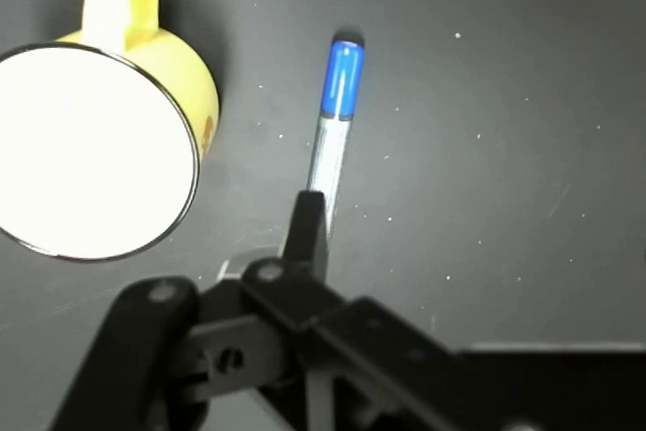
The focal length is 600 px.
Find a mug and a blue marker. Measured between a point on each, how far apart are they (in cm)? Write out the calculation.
Mug: at (85, 118), depth ≈ 24.1 cm
Blue marker: at (348, 48), depth ≈ 31.5 cm
Gap across the image ≈ 10.9 cm
Depth gap = 31.5 - 24.1 = 7.4 cm
Distance = √(gap across the image² + depth gap²) = √(10.9² + 7.4²) = 13.2 cm
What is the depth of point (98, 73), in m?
0.23
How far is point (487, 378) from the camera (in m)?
0.08
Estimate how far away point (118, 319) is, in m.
0.10
